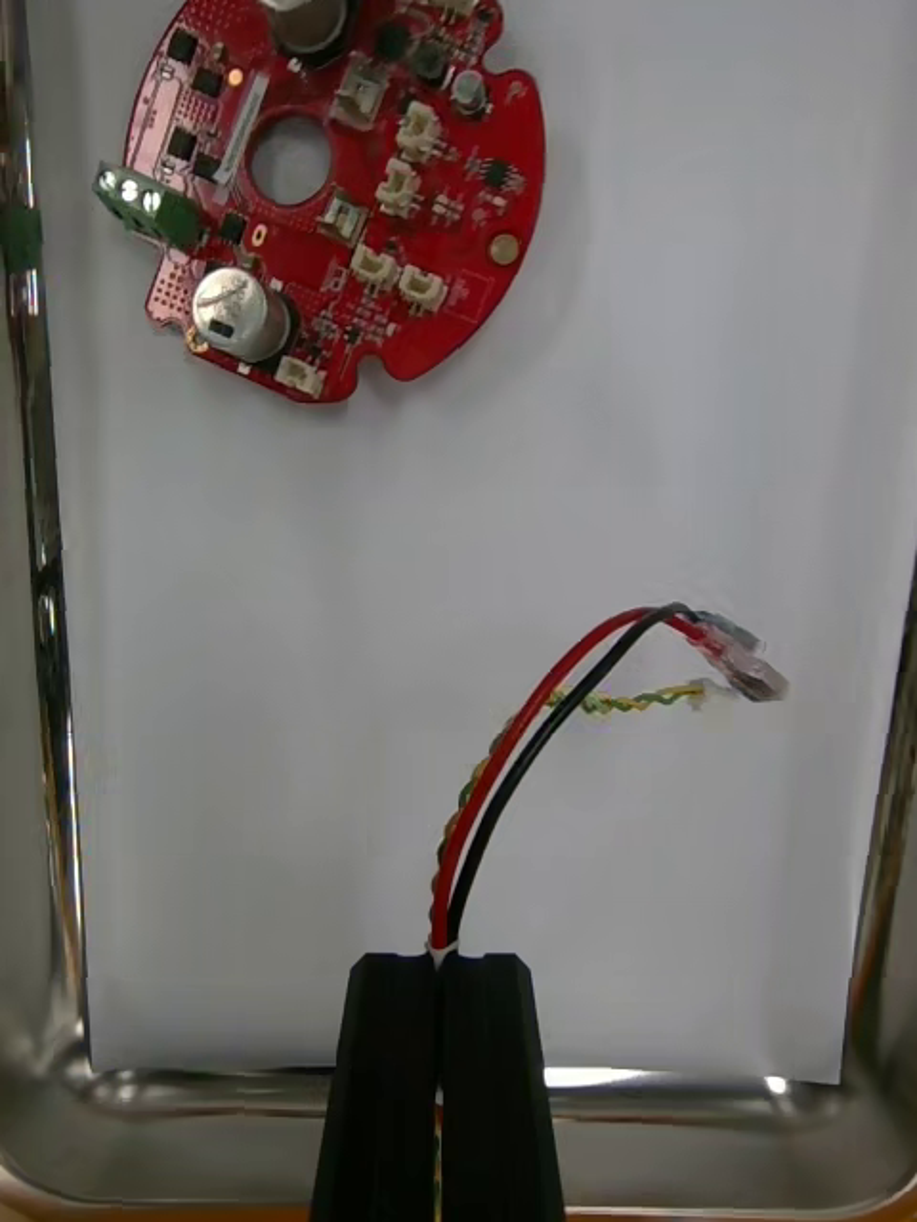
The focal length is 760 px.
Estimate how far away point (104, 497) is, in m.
0.18
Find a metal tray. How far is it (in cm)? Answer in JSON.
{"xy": [58, 1131], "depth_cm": 19.1}
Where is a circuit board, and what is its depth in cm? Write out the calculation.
Pixel: (434, 184)
Endpoints: (334, 62), (334, 401)
Size in pixels = 401 - 62 = 339 px
Real size: about 6.9 cm
Depth = focal length * real size / size in pixels = 760 * 6.9 / 339 = 15.5 cm
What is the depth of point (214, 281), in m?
0.15
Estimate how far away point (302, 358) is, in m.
0.16
